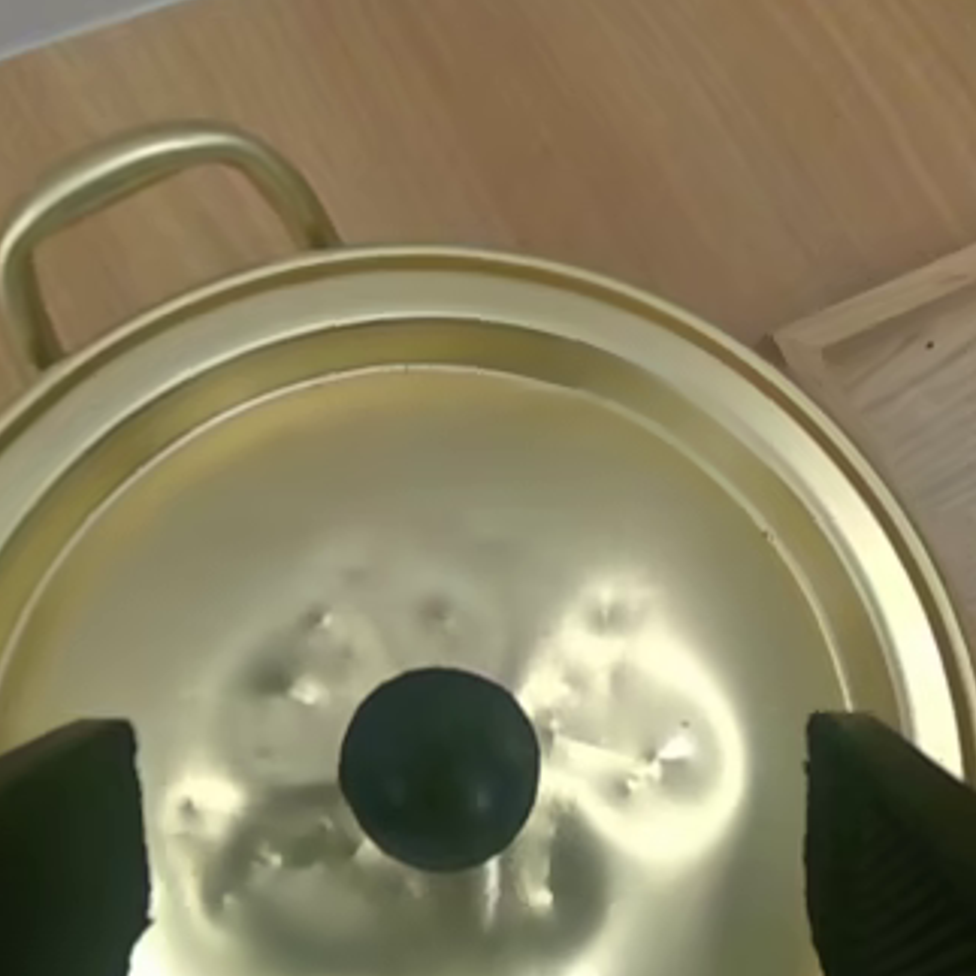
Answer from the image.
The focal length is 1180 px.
### Width across the small black knob, please. In mm, please. Roughly is fine.
27

### What's the distance to the lid from the camera position? In mm, please. Roughly is fine.
164

### what is distance of the small black knob to the camera
In mm, please. Roughly is fine.
148

